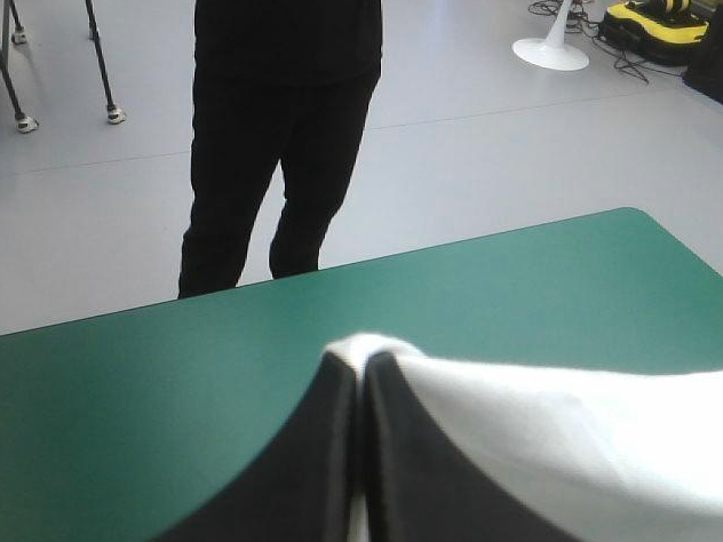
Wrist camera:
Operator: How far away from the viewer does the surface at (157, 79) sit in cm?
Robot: 286.4 cm
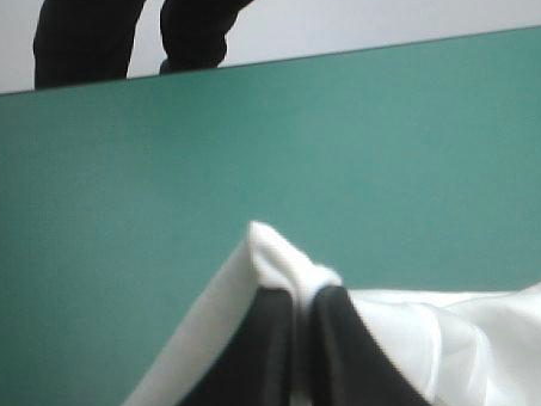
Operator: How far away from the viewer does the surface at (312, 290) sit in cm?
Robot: 11.3 cm
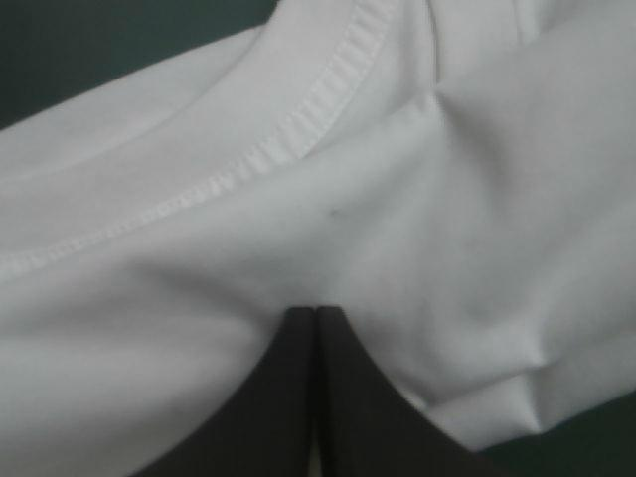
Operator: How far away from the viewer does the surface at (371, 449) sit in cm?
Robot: 6.4 cm
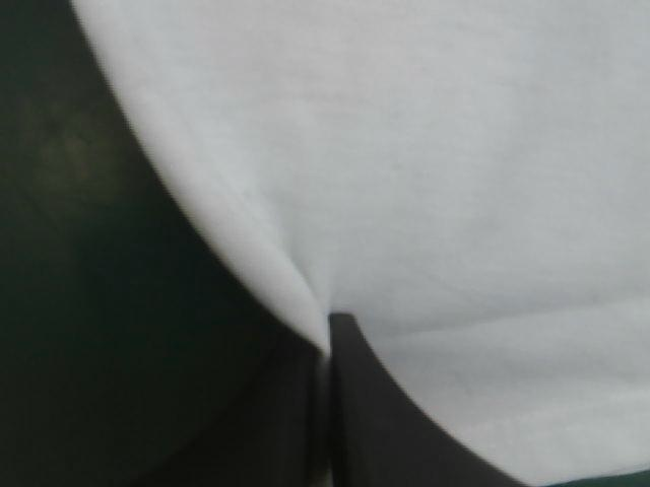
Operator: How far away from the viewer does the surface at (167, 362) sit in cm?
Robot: 11.2 cm
